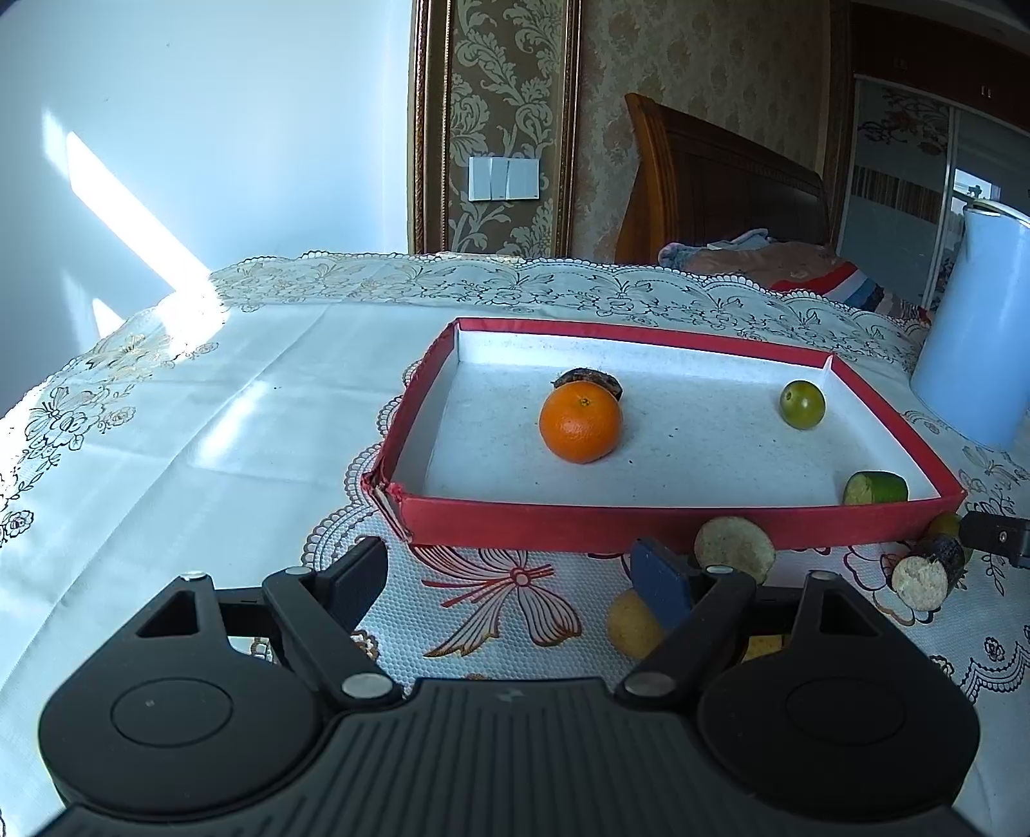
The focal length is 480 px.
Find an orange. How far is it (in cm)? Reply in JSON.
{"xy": [580, 416], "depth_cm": 23.9}
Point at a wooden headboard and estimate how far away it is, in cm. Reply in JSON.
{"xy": [706, 184], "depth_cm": 119.4}
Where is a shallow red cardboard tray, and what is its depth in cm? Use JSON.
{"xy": [423, 516], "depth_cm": 18.4}
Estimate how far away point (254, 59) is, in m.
0.530
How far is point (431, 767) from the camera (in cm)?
4.4
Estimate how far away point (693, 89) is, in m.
1.148
